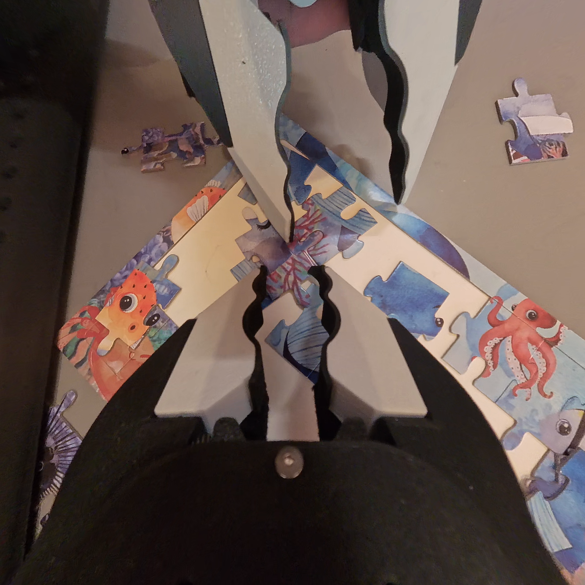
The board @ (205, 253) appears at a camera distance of 6.4 inches.
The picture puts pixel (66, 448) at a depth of 5.8 inches.
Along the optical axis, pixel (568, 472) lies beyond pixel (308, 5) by 1.3 inches.
